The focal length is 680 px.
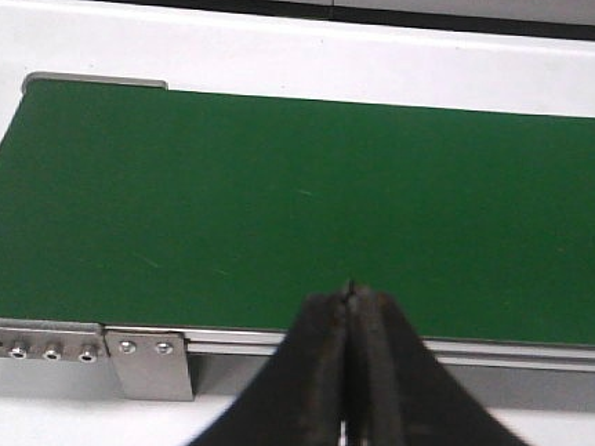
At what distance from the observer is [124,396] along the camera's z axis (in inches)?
13.86

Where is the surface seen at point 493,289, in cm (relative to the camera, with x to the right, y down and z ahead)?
(9.2, 3.1, 31.4)

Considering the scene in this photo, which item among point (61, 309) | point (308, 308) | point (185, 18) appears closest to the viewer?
point (308, 308)

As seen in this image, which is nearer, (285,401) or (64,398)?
(285,401)

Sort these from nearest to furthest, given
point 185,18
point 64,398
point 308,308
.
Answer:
point 308,308 < point 64,398 < point 185,18

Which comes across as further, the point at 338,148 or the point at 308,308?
the point at 338,148

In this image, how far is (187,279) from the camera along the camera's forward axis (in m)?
0.313

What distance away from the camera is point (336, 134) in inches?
14.61

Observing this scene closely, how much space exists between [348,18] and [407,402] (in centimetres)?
50.5

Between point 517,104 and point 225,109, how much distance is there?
0.762ft

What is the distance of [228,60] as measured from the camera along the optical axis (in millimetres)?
506

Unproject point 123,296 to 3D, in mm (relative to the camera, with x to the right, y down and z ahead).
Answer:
(-76, 32, 308)

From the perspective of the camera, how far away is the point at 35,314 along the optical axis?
0.301 m

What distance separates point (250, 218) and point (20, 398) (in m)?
0.143

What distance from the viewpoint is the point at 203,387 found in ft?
1.167

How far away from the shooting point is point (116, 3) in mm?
545

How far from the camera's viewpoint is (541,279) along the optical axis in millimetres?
318

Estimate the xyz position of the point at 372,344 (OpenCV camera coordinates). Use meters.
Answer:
(0.010, 0.016, 0.093)

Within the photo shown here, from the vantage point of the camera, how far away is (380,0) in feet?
1.733

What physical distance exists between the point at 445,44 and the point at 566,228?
0.789 ft

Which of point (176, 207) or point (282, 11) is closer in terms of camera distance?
point (176, 207)

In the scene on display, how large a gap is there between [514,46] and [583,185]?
0.706 feet

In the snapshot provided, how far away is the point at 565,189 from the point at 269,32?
0.902 feet
